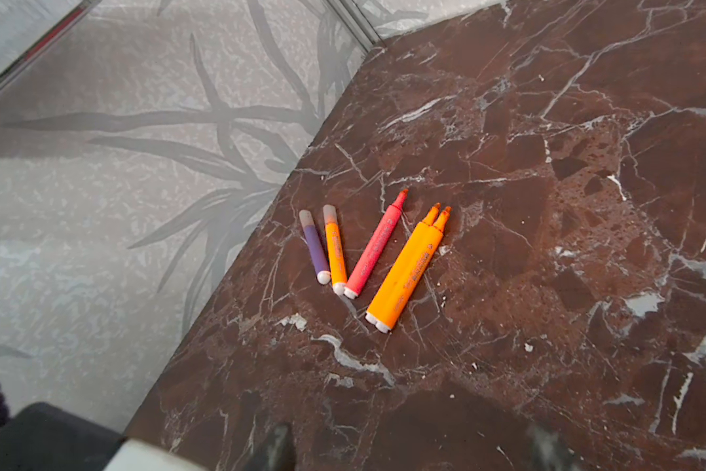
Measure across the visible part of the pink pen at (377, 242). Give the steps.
Actual size ≈ 12.3 cm
Edge pixels: (348, 297), (407, 188)
Apparent size = √((407 - 348)² + (297 - 188)²) = 124 px
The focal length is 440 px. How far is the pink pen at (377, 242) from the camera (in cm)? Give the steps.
Depth = focal length × actual size / apparent size = 440 × 12.3 / 124 = 43.6 cm
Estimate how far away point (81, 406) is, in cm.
59.1
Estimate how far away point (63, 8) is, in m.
0.468
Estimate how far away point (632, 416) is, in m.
0.245
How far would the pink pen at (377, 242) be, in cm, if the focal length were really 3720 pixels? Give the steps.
Depth = focal length × actual size / apparent size = 3720 × 12.3 / 124 = 369.0 cm
